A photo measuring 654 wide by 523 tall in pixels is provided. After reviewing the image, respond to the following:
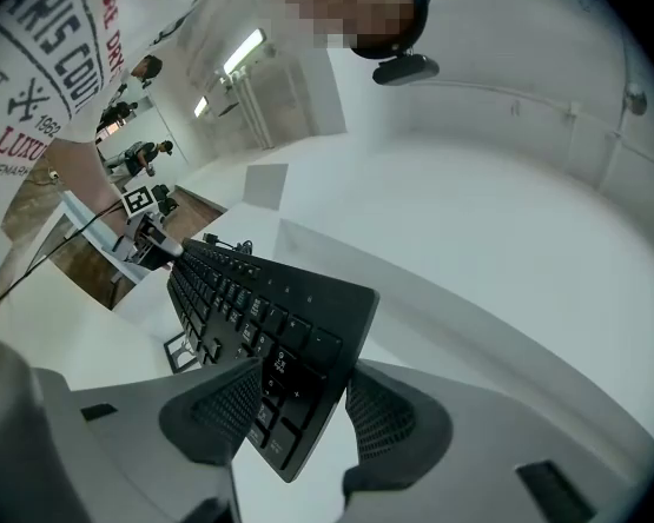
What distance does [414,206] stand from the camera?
60.3 centimetres

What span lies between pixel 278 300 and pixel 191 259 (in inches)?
8.75

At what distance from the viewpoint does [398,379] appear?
7.2cm

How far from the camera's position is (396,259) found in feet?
1.52

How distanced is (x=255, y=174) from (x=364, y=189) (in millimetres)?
567

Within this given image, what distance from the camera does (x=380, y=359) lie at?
0.44 m

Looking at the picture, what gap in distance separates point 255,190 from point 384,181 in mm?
639

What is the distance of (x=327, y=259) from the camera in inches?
27.71

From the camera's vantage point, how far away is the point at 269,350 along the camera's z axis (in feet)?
0.34

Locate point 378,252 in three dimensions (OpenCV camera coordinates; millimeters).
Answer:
(144, -25, 493)

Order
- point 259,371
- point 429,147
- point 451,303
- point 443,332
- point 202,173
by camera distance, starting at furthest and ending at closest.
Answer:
1. point 202,173
2. point 429,147
3. point 443,332
4. point 451,303
5. point 259,371

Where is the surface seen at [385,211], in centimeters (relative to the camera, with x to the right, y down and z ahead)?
(20.9, -17.7, 61.5)

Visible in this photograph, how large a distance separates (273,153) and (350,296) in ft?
3.72

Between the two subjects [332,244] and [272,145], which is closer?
[332,244]

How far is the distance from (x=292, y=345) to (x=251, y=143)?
4.28 metres

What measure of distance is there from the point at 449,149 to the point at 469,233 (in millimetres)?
911

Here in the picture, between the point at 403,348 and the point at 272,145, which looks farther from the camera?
the point at 272,145

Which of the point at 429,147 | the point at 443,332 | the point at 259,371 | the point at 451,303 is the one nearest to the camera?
the point at 259,371

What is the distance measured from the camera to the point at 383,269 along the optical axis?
0.50 m

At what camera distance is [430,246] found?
1.534 feet

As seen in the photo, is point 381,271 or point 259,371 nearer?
point 259,371

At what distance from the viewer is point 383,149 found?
1.11 metres

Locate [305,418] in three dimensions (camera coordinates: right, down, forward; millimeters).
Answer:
(-11, 96, 86)
